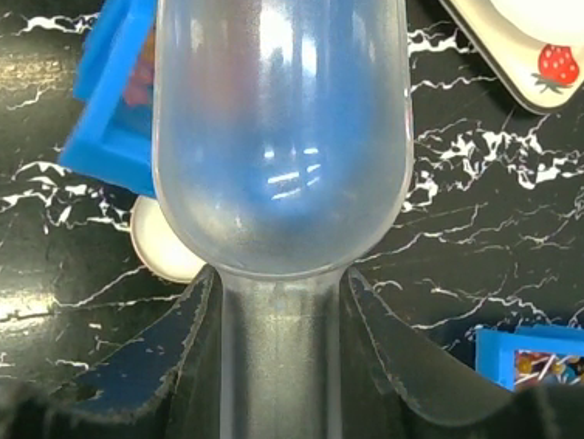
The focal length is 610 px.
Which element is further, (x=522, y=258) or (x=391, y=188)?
(x=522, y=258)

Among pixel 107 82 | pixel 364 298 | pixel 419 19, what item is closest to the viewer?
pixel 364 298

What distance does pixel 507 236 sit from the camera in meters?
0.57

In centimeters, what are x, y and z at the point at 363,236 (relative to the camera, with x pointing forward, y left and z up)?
(12.5, -1.5, -0.3)

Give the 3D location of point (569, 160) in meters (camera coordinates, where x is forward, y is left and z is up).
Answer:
(0.603, -0.277, 0.059)

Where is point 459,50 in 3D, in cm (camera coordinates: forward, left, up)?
(56.2, -15.7, 15.8)

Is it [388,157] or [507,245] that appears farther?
[507,245]

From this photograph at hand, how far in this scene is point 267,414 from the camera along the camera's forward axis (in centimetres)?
12.2

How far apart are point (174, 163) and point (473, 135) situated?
1.586 feet

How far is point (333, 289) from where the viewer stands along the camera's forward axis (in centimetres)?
12.8

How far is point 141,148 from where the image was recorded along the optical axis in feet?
1.00

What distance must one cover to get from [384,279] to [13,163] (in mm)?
308

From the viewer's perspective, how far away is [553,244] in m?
0.59

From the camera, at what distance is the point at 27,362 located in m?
0.42

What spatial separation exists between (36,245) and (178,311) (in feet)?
1.17

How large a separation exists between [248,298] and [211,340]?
0.02 m

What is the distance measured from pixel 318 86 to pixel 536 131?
0.53 metres

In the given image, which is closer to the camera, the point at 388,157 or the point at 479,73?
the point at 388,157

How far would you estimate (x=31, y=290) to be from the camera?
0.43m

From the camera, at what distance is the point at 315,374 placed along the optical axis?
12.5cm

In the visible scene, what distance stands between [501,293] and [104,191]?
14.36 inches

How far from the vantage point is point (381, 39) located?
0.13 m

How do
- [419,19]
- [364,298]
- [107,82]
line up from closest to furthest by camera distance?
[364,298] < [107,82] < [419,19]
